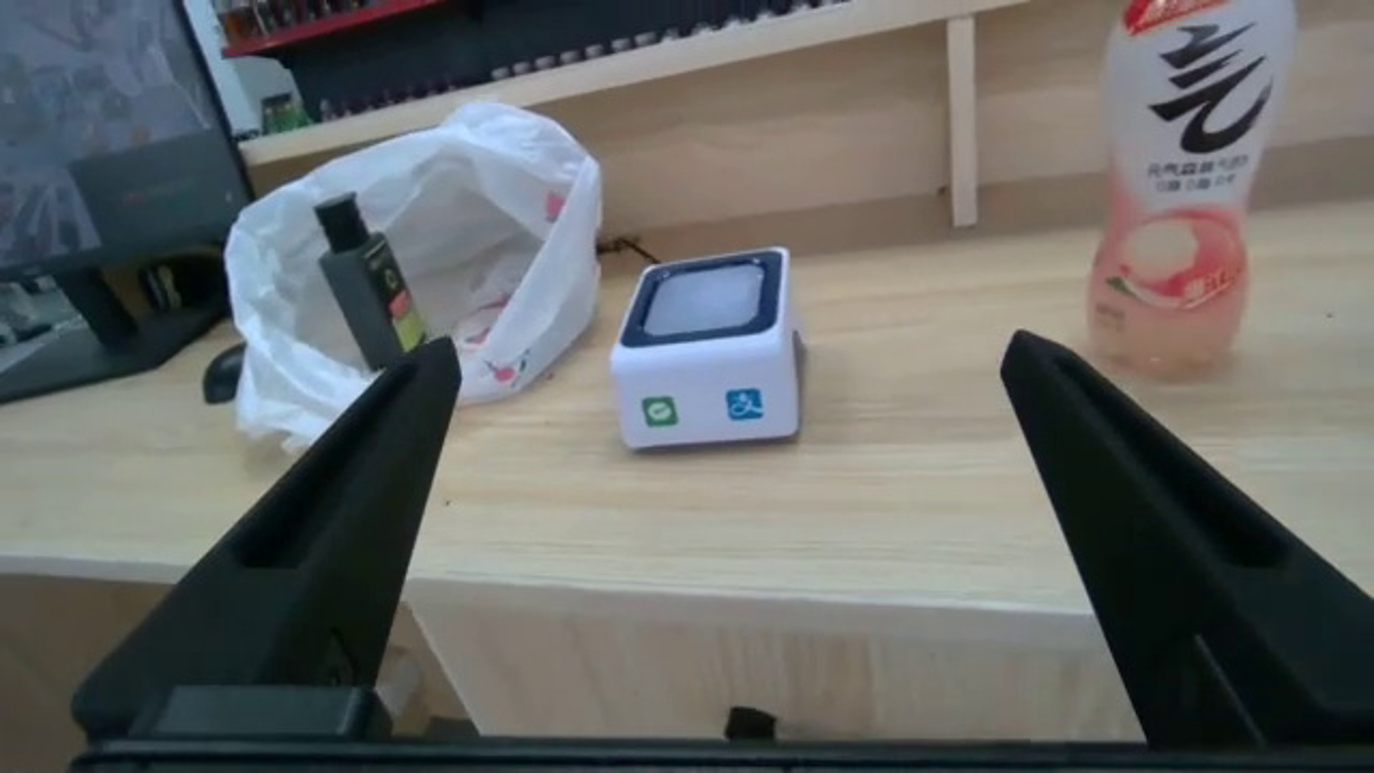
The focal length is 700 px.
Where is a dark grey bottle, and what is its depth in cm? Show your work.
Pixel: (366, 280)
Opposite edges: (333, 295), (397, 265)
Size in pixels = √((397 − 333)² + (295 − 265)²) = 71 px
Real size ≈ 5.7 cm
Depth = focal length × real size ÷ size in pixels = 700 × 5.7 ÷ 71 = 56.2 cm
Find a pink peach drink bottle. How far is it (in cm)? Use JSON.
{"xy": [1188, 183], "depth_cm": 29.7}
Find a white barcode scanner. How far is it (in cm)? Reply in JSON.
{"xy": [711, 351], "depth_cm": 35.5}
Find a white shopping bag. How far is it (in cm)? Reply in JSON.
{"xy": [484, 248], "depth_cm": 70.9}
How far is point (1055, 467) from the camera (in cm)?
10.6
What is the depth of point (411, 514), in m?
0.099
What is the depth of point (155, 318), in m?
0.834
